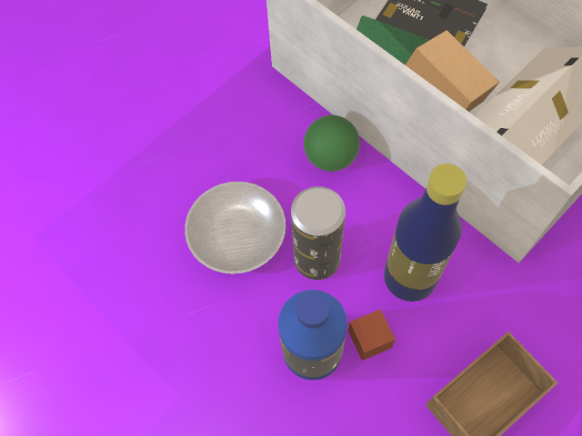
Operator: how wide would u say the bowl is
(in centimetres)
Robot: 11
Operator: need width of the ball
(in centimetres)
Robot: 6
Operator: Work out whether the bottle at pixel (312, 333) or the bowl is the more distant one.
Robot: bowl
